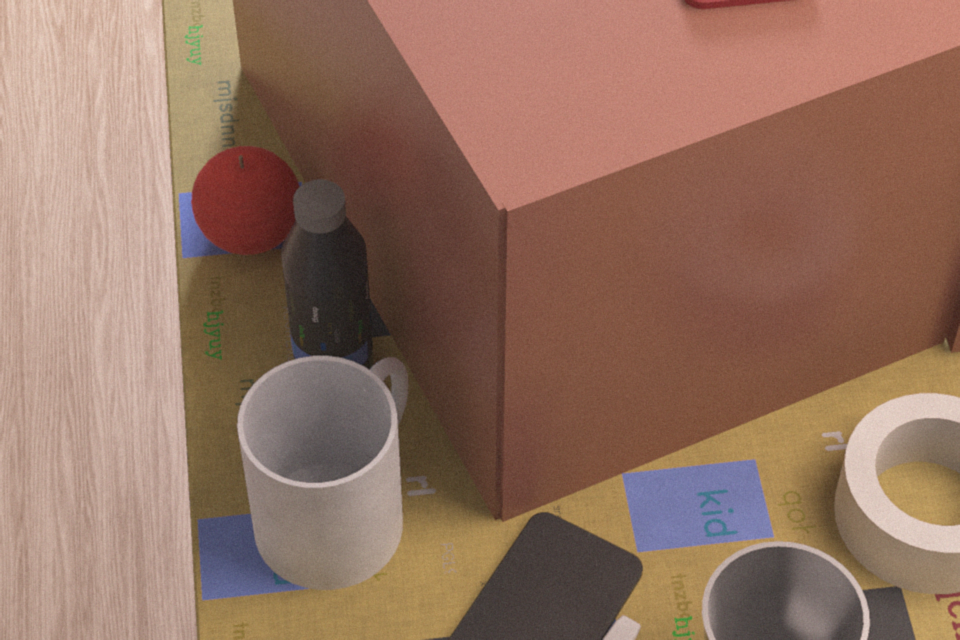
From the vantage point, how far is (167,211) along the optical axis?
2.350 m

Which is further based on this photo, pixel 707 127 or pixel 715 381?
pixel 715 381

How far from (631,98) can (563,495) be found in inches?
11.74

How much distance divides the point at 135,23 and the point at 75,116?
15.5cm

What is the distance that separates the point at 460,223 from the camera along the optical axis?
1.156m

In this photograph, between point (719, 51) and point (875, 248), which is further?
point (875, 248)

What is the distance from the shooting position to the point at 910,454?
1335 mm

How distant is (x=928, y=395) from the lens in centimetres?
131.4

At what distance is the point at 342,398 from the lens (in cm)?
127.9

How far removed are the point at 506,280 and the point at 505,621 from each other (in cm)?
24.1

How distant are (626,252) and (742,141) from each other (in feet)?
0.283

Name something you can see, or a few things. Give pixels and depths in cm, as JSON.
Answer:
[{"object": "bottle", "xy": [327, 278], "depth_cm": 128.4}]

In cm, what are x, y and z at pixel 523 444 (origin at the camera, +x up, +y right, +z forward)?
(-7.2, 2.5, 125.8)

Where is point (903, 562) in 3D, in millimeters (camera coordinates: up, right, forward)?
(-141, 247, 1268)

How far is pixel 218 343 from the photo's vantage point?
139.7 cm

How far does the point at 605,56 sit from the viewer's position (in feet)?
3.760

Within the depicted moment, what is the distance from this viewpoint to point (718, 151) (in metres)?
1.124

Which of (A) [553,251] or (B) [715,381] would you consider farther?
(B) [715,381]
